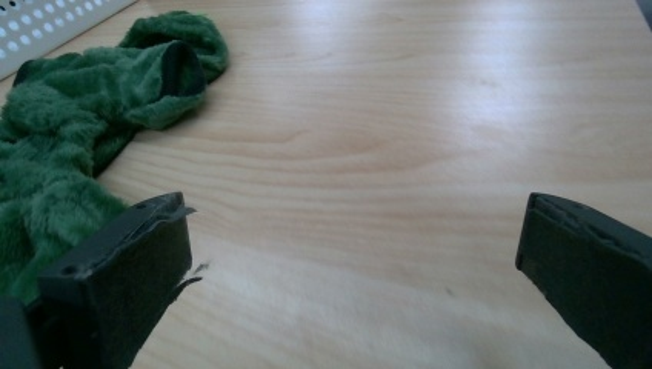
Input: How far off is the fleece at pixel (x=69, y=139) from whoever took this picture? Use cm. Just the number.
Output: 21.1
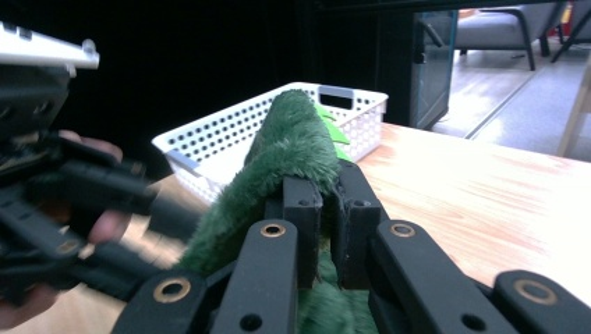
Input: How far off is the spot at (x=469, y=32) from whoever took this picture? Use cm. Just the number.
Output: 268.9
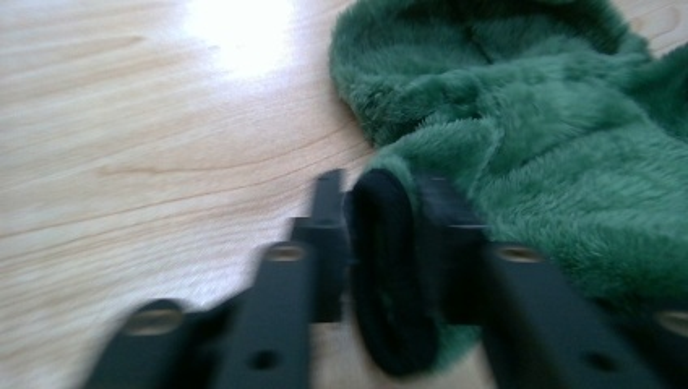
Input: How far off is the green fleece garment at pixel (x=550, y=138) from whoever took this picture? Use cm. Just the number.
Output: 10.4
